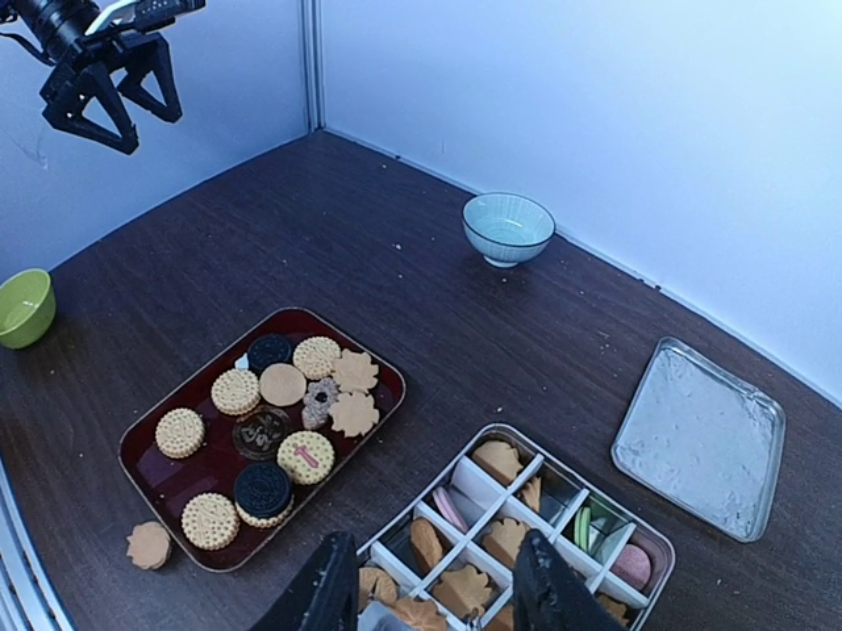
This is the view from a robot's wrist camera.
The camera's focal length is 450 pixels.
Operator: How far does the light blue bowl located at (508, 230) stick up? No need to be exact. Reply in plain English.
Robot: Its top is 6 cm up.
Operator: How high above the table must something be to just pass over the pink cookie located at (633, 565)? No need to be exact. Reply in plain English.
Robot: Its top is 4 cm up.
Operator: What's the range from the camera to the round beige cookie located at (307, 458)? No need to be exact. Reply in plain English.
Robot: Roughly 34 cm from the viewpoint.
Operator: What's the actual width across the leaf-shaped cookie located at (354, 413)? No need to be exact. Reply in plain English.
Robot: Around 4 cm, I'd say.
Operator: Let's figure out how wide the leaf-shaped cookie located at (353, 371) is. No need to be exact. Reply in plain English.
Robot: I'd put it at 4 cm.
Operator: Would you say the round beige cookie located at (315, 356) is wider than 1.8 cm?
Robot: yes
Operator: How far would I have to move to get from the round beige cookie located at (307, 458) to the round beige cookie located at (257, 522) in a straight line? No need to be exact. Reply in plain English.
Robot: I get 7 cm.
